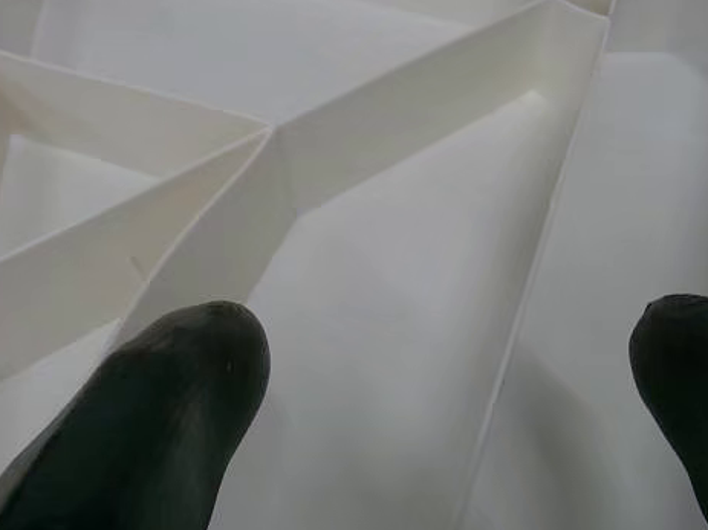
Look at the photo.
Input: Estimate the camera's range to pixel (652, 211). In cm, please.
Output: 16.9 cm.
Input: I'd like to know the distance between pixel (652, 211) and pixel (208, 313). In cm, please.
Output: 13.3 cm.
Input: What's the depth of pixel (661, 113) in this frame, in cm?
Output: 19.5 cm.
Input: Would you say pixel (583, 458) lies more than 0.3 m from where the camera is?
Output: No.
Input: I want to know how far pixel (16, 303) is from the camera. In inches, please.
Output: 5.5 in.
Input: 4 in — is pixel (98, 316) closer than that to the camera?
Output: No.
